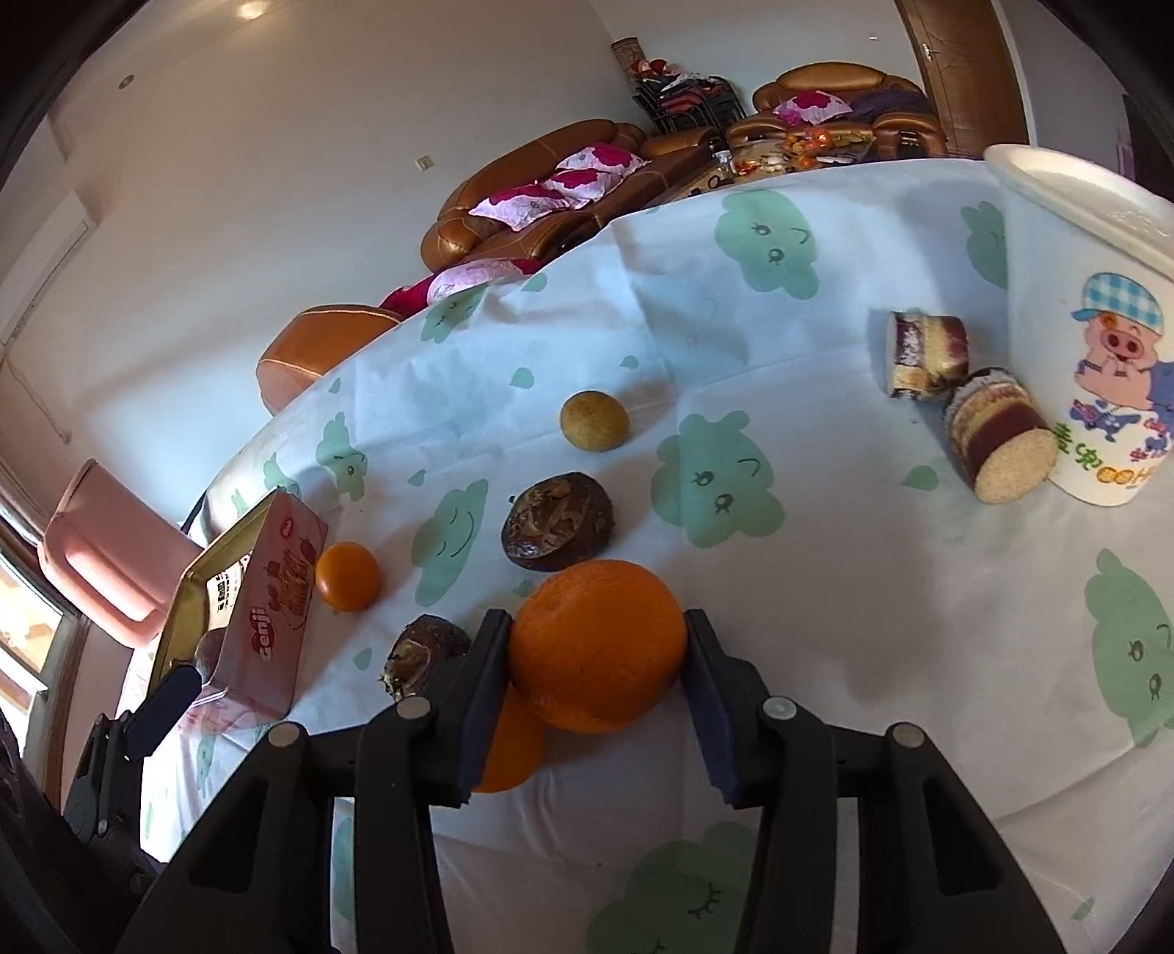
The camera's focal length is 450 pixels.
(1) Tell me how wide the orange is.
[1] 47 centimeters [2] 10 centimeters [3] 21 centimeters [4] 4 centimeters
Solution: [4] 4 centimeters
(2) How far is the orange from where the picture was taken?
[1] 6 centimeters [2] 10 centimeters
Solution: [2] 10 centimeters
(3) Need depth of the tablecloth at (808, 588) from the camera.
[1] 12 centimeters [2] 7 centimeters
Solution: [1] 12 centimeters
